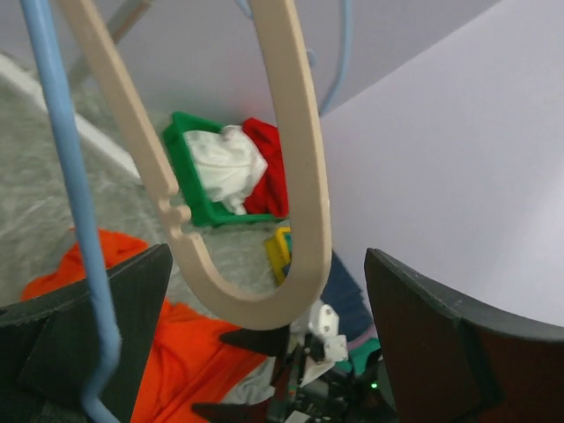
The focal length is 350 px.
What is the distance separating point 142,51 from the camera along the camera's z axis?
0.607 meters

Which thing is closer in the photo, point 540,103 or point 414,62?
point 540,103

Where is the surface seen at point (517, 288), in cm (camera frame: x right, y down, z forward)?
(53.7, 17.0, 77.3)

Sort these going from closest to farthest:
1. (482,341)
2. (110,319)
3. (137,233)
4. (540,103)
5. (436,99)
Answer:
(482,341) < (110,319) < (137,233) < (540,103) < (436,99)

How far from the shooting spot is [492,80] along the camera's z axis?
0.813 meters

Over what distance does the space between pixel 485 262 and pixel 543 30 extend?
0.537m

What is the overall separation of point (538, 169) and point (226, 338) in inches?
30.12

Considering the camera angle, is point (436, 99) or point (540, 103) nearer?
point (540, 103)

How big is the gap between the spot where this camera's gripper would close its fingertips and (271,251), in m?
0.690

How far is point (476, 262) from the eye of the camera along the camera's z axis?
81.8cm

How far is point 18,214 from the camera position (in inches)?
17.05

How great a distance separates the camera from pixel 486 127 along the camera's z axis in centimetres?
81.6

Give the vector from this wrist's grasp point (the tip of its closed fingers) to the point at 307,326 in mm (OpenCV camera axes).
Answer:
(31, 88, 175)

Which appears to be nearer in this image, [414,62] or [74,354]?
[74,354]

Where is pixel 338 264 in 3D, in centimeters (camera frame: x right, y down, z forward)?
(16.0, 14.1, 95.4)

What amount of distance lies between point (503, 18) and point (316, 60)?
1.497ft

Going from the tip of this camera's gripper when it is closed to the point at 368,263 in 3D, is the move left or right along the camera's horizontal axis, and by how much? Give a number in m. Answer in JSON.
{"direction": "right", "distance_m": 0.042}

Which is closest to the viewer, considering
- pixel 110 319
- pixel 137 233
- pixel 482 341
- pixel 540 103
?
pixel 482 341

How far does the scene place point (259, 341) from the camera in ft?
1.420

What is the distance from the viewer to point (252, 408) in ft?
1.099

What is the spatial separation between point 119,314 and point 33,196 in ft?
1.499

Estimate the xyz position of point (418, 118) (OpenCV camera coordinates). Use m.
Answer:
(0.359, -0.249, 0.896)

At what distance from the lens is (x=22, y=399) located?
6.8 cm

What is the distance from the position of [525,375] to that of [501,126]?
0.918 metres

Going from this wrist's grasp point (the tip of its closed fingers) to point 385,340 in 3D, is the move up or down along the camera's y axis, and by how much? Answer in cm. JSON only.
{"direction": "down", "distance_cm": 2.6}

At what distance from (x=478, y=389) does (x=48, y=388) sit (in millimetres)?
86

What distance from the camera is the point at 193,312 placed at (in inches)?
21.15
